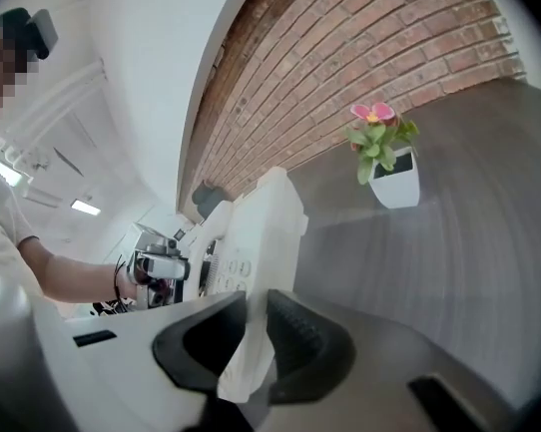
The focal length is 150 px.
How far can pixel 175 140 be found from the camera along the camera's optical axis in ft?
3.24

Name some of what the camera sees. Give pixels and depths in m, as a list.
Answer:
- pink flower pot (387, 167): 0.174 m

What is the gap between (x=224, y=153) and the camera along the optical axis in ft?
3.44

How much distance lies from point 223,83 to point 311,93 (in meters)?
0.47

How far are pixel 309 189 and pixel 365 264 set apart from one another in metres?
0.34

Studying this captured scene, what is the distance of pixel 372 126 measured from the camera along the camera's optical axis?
0.529ft

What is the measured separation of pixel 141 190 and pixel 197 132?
13.478 feet

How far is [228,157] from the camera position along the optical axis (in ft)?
3.49

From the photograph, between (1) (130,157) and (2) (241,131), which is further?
(1) (130,157)

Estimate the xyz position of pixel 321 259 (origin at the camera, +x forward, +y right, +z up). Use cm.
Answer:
(25.4, 9.1, -7.6)

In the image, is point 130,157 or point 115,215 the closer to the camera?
point 130,157

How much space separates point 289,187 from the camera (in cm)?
14.1

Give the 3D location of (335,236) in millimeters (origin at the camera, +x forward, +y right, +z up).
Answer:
(268, 121, -38)

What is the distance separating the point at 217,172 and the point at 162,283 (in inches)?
49.06

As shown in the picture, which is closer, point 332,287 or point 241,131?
point 332,287

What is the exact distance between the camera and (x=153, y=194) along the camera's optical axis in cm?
371.3

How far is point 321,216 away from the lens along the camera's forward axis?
34.2cm

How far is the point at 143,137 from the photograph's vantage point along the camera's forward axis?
4.129ft
